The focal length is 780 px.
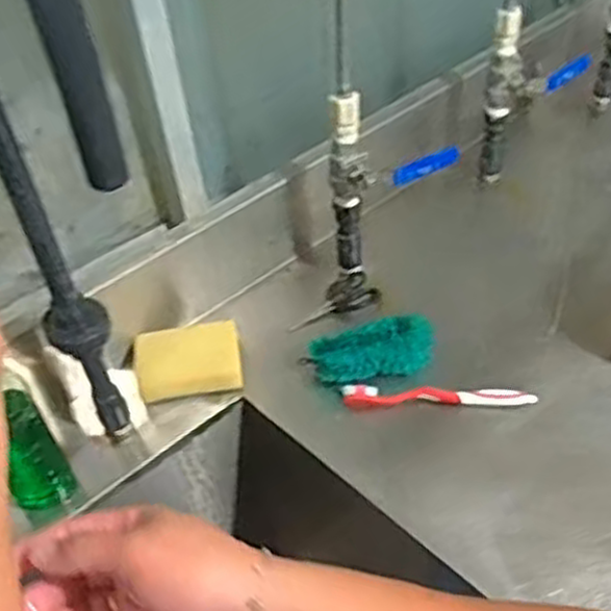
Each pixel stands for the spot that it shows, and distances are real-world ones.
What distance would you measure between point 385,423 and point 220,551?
40.3 centimetres

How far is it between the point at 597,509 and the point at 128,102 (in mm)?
613

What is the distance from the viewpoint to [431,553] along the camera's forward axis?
2.103ft

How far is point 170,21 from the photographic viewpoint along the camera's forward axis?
80.7 centimetres

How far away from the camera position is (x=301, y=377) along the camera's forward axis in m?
0.78

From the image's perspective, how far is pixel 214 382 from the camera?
2.596 ft

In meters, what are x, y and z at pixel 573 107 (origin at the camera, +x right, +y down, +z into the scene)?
(0.386, -0.270, 1.155)

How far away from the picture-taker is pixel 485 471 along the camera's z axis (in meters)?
0.70

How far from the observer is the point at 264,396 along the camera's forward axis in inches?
30.59

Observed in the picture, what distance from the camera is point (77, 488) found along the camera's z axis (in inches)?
28.97

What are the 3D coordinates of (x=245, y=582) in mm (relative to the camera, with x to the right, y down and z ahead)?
(-28, 130, 349)

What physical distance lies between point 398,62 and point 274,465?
547mm

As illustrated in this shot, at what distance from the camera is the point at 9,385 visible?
648mm

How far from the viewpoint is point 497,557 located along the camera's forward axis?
24.88 inches

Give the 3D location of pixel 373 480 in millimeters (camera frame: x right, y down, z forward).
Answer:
(63, 163, 697)

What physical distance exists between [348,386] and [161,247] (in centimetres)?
22.9
